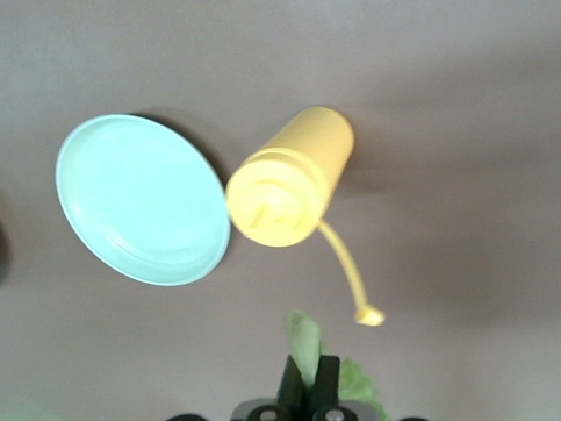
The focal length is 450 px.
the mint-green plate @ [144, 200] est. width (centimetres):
19.9
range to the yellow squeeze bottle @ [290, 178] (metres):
0.279
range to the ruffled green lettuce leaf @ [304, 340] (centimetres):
15.6
